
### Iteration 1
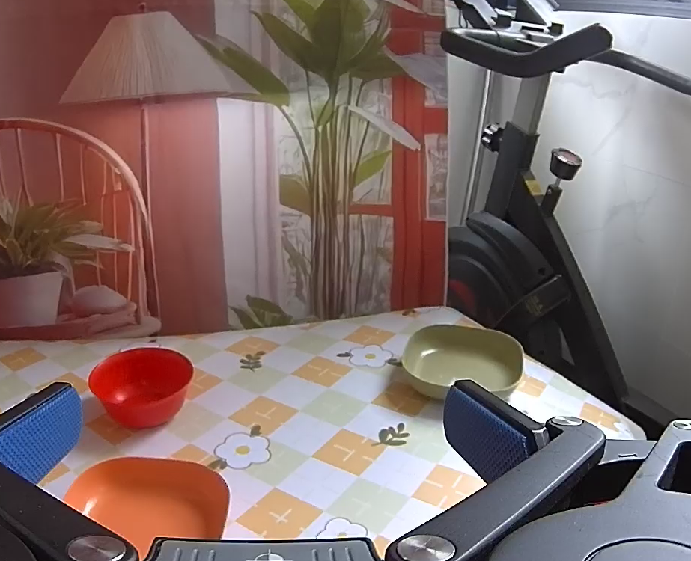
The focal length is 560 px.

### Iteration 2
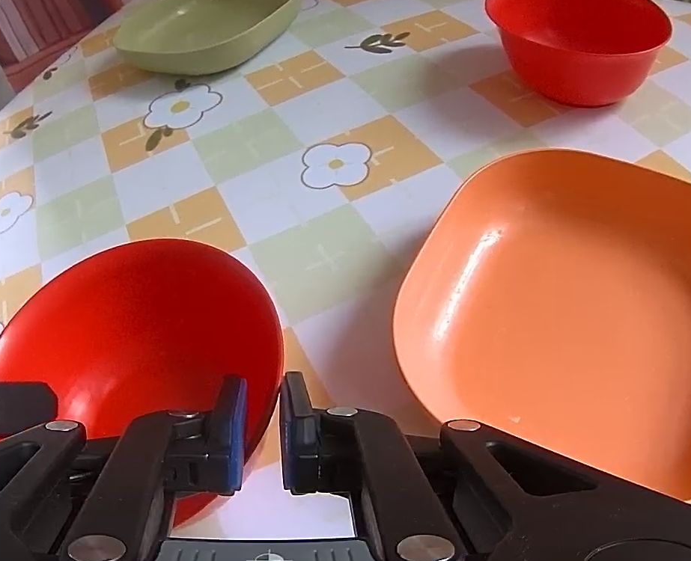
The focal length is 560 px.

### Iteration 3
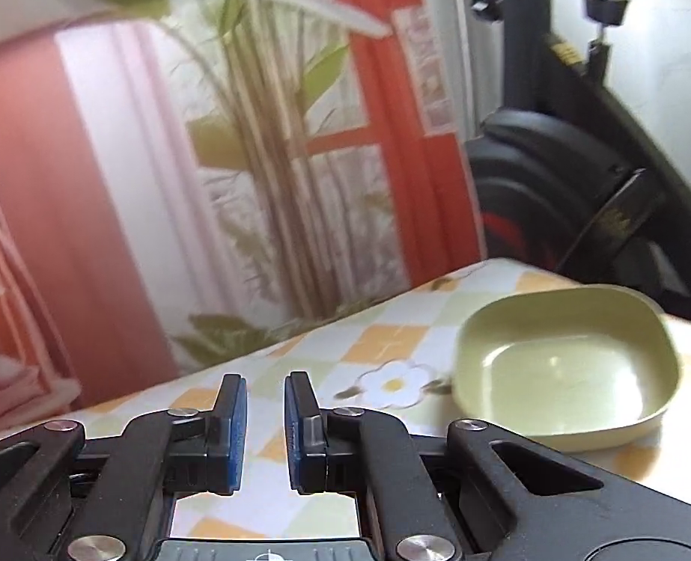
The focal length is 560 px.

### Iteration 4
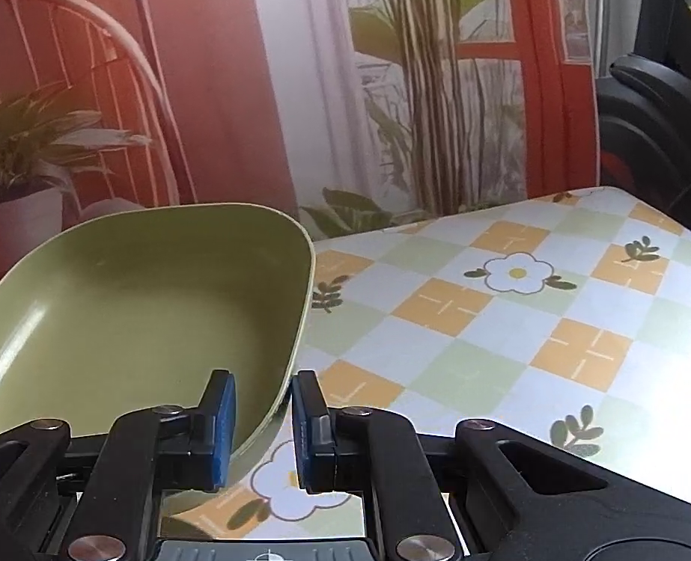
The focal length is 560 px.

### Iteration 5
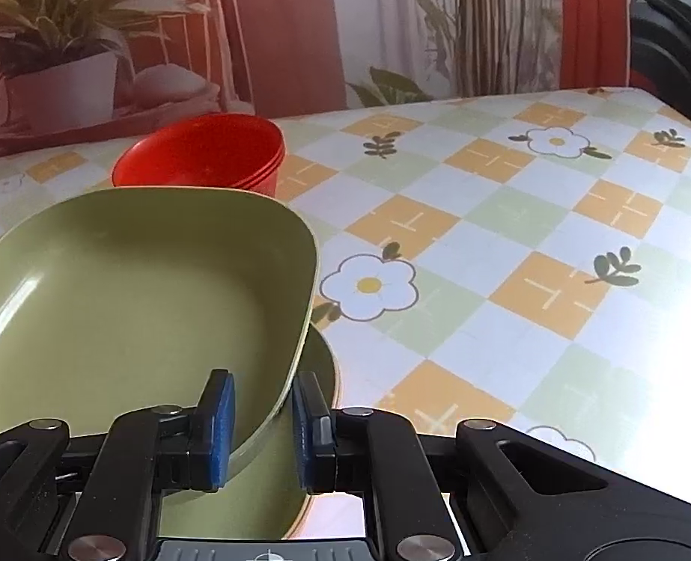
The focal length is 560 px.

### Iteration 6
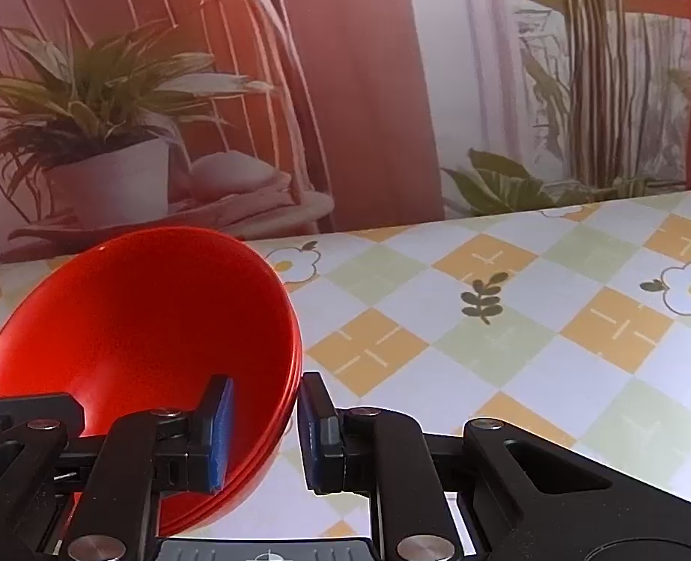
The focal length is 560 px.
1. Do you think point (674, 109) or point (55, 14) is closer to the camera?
Point (55, 14)
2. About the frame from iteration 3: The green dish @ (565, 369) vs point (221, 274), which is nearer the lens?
The green dish @ (565, 369)
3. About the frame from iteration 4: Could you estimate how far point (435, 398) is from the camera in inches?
~13.4 inches
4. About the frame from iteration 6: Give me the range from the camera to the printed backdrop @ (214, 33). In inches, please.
~17.9 inches
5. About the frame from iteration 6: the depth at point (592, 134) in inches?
~20.9 inches
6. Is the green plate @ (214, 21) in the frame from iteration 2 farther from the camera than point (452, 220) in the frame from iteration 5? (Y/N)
Y
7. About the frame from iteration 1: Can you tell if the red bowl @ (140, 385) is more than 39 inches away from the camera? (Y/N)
N
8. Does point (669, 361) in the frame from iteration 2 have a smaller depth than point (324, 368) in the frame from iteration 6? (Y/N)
Y
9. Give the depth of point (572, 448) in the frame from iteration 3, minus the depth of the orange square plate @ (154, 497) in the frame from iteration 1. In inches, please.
-7.0 inches
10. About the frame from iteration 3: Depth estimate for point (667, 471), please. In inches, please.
~10.7 inches
